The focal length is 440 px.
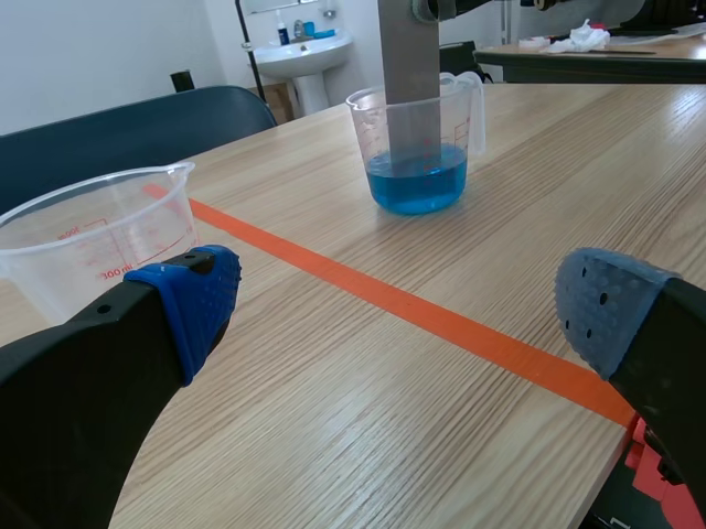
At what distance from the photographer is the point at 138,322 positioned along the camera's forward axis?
0.265 feet

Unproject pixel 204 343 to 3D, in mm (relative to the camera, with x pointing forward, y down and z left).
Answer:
(103, 17, 36)

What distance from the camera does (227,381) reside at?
0.696 ft

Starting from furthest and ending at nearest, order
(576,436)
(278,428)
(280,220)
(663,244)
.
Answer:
(280,220), (663,244), (278,428), (576,436)

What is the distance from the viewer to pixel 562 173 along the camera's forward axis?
1.198 feet

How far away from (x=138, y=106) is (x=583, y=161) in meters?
0.611

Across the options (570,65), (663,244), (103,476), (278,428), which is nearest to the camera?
(103,476)

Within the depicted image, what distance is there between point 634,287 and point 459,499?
99mm

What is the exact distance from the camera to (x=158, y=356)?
87 mm

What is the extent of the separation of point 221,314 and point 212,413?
10.6cm

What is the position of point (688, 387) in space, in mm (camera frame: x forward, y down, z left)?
(75, 20, -58)

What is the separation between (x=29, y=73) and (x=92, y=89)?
0.216 meters

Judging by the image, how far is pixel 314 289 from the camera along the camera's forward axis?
0.271 m

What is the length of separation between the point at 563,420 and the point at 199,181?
0.463 meters

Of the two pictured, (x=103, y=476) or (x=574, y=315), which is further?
(x=574, y=315)

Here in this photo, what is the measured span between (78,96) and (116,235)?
2.114 metres

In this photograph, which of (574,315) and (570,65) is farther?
(570,65)

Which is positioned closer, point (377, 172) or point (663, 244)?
point (663, 244)

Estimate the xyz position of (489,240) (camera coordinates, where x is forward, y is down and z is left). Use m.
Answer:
(0.289, -0.021, -0.088)

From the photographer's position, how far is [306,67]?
2.210 metres

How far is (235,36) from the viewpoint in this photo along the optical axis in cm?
215.3

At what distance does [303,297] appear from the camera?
0.265 m

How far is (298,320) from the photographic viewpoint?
246mm
